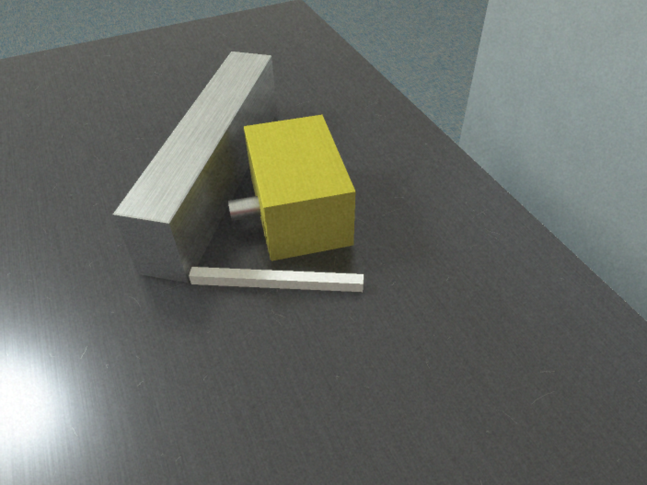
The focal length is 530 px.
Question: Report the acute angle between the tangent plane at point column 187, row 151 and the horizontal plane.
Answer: ~0 deg

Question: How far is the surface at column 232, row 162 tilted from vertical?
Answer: ~0 deg

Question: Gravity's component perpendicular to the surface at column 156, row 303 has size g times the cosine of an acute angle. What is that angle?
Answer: ~0 deg

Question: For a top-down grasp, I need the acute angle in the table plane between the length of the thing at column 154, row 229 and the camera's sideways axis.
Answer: ~77 deg

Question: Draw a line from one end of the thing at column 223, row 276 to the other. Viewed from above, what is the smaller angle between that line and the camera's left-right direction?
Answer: ~4 deg

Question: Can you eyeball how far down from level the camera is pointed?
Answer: ~47 deg

